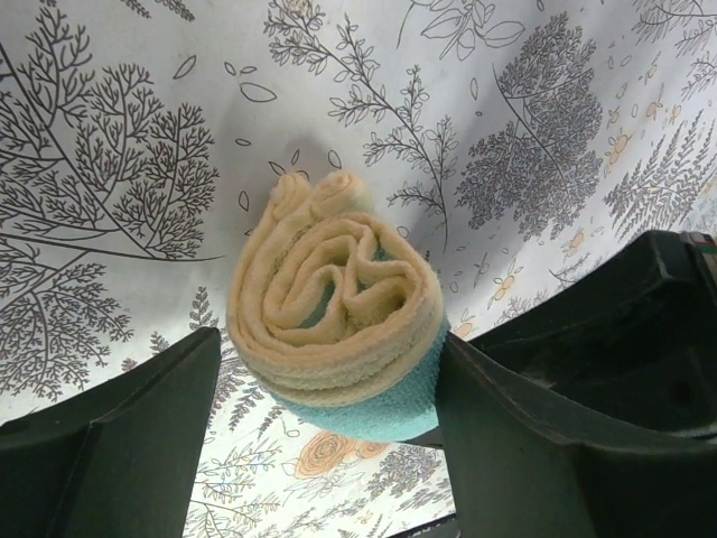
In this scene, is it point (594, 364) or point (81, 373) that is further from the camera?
point (594, 364)

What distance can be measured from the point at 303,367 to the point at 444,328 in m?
0.04

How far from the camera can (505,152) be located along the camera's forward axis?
211 millimetres

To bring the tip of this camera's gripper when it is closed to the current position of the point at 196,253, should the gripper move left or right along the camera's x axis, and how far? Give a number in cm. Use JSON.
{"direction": "left", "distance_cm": 3.8}

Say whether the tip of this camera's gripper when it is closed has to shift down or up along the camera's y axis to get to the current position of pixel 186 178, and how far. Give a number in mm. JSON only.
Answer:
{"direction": "up", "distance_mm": 46}

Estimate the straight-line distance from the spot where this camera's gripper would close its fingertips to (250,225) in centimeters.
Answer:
4.2

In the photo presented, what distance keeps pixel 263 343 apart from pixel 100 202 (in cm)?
5.5

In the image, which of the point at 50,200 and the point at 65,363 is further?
the point at 65,363

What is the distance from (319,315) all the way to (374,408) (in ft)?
0.09

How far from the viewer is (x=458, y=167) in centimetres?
19.8

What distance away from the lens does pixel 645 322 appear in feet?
0.54

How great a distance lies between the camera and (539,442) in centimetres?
7.3

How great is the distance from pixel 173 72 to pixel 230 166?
0.098 ft

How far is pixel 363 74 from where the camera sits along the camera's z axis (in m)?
0.15

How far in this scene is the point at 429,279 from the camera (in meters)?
0.12

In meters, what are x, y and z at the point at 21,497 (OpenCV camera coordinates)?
(-0.039, 0.026, 0.053)

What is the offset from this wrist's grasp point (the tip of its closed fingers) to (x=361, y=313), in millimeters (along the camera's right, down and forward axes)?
(12, -10, -30)

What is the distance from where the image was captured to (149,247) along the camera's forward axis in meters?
0.13

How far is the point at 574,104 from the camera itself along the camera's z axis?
0.22 meters

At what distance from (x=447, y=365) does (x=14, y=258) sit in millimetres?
113

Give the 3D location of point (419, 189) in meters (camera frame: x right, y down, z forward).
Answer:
(0.024, -0.031, 0.191)

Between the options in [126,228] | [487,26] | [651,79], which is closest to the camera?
[126,228]

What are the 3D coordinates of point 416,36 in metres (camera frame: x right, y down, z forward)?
(0.018, -0.073, 0.152)

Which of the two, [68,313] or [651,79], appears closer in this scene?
[68,313]

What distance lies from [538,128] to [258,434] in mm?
184

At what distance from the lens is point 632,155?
11.22 inches

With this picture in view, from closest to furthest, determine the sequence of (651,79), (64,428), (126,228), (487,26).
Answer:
1. (64,428)
2. (126,228)
3. (487,26)
4. (651,79)
